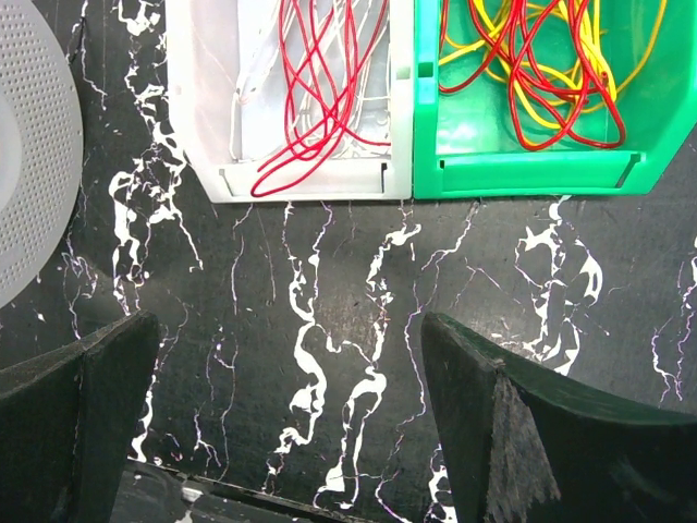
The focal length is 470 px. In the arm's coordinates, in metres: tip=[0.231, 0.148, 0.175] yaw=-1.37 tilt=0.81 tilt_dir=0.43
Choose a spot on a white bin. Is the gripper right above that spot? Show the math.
White bin: at (196, 131)
Spot straight below the gripper: (353, 270)
Error right in the picture ≈ -0.073 m
Error up in the picture ≈ 0.079 m
Picture right, in the arm's axes = (cos(yaw), sin(yaw)) = (cos(-1.37), sin(-1.37)) = (0.199, -0.980)
Picture up, in the arm's axes = (-sin(yaw), cos(yaw)) = (0.980, 0.199)
Move = error right * picture right + error up * picture up = -0.073 * (0.199, -0.980) + 0.079 * (0.980, 0.199) = (0.063, 0.087) m
Goal = tip + move = (0.231, 0.148) + (0.063, 0.087) = (0.294, 0.235) m
Length of the move = sqrt(0.063^2 + 0.087^2) = 0.107 m
Lined up (within 0.02 m)? 0.107 >= 0.02, so no
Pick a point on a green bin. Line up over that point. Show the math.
Green bin: at (688, 108)
Spot straight below the gripper: (353, 270)
Error right in the picture ≈ 0.152 m
Error up in the picture ≈ 0.079 m
Picture right, in the arm's axes = (cos(yaw), sin(yaw)) = (cos(-1.37), sin(-1.37)) = (0.199, -0.980)
Picture up, in the arm's axes = (-sin(yaw), cos(yaw)) = (0.980, 0.199)
Move = error right * picture right + error up * picture up = 0.152 * (0.199, -0.980) + 0.079 * (0.980, 0.199) = (0.108, -0.133) m
Goal = tip + move = (0.231, 0.148) + (0.108, -0.133) = (0.339, 0.015) m
Length of the move = sqrt(0.108^2 + (-0.133)^2) = 0.171 m
Already lined up (within 0.02 m)? 0.171 >= 0.02, so no
